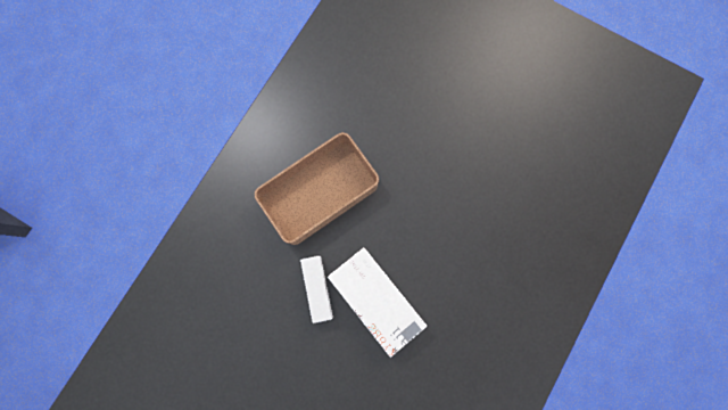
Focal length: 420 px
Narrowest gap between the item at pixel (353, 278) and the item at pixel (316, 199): 55 mm
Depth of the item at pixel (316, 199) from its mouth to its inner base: 34 mm
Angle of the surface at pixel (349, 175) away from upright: 90°
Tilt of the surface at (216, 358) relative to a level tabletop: 0°
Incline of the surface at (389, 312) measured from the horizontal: 0°
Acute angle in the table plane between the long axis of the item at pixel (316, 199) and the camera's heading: 54°
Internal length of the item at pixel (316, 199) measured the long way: 138 mm
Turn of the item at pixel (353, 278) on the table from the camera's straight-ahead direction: 40°
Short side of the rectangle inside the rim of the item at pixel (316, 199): 78 mm
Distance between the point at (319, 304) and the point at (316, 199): 136 mm
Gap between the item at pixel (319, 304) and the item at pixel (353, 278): 6 mm
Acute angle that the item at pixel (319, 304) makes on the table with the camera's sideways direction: 78°
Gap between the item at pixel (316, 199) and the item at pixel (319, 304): 23 mm
